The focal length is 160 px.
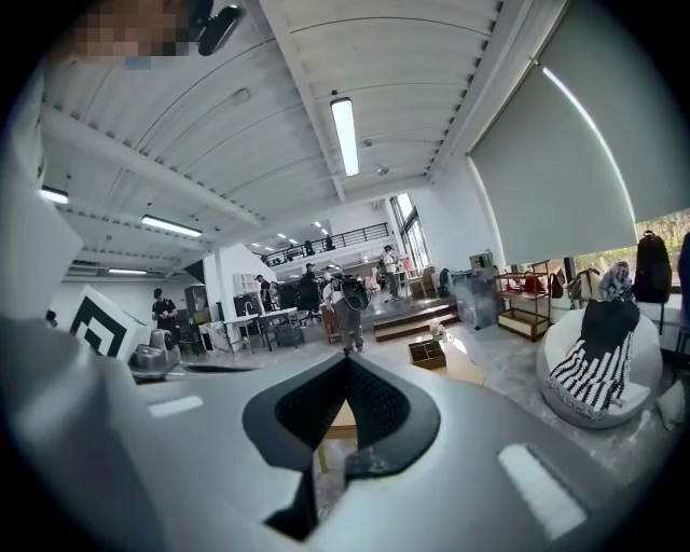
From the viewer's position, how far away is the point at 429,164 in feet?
8.37

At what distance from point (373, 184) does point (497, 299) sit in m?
2.89

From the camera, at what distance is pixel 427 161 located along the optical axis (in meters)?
2.46

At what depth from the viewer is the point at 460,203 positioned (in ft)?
7.36

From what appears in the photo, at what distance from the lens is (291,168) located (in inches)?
81.04

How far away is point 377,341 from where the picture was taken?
246.0 cm

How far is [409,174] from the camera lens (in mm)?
2832

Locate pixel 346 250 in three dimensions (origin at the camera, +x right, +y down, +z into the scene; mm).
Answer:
(-31, -658, 4838)

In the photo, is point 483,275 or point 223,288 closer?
point 483,275

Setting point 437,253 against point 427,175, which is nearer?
point 427,175

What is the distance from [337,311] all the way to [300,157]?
2.13 m

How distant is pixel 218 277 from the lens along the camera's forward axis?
340.6 cm

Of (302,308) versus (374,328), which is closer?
(374,328)

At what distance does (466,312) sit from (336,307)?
1.86 meters

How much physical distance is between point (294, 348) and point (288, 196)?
2.90 m

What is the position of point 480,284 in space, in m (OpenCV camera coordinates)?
(1.716, 0.150, 1.754)

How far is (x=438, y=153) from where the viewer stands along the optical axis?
7.182ft
